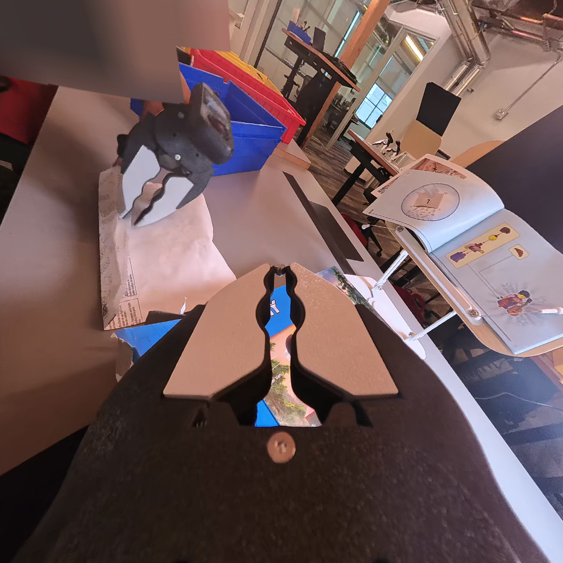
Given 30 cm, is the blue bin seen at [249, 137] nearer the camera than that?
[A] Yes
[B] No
B

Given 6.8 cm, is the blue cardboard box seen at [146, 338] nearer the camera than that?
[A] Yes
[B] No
B

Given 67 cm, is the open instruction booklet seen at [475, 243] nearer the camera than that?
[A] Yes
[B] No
A

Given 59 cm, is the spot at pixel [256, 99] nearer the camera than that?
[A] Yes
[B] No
B

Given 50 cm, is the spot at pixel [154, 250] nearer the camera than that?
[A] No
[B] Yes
B

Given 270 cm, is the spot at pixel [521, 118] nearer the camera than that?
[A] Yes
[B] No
B

